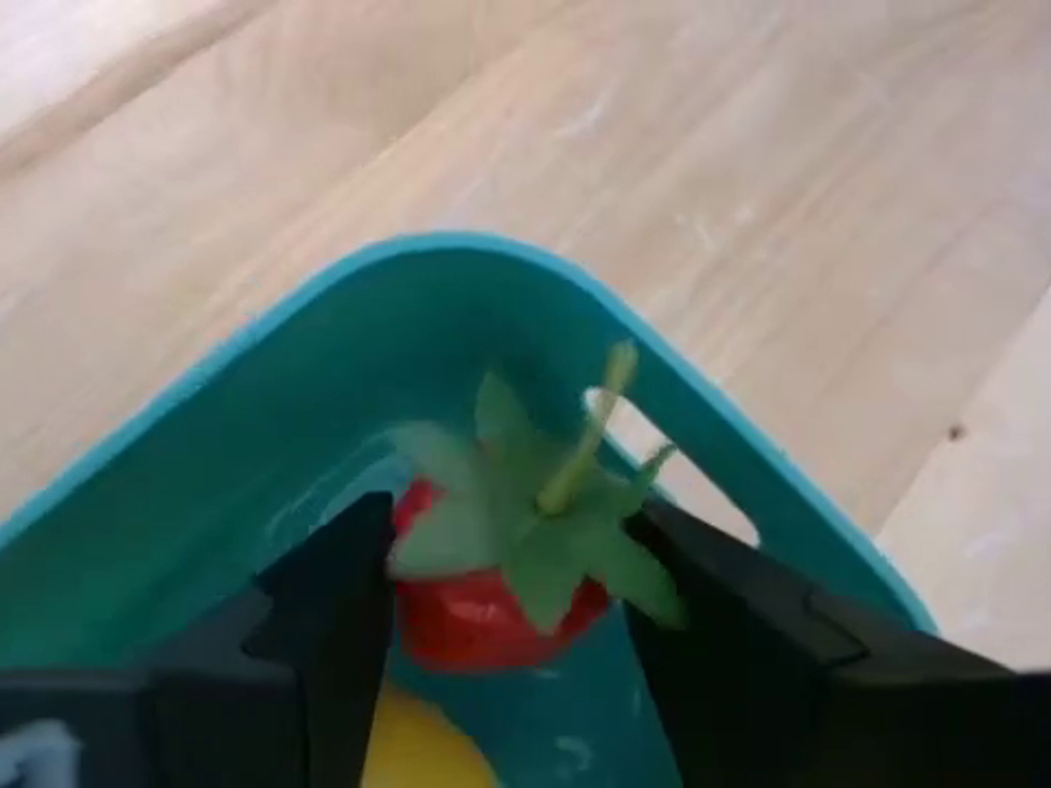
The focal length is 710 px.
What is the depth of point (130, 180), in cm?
15.4
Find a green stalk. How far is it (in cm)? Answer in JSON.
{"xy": [555, 495], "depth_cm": 8.4}
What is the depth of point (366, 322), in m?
0.101
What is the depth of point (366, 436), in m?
0.129
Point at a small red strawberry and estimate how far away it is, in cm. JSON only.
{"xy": [515, 559], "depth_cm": 8.2}
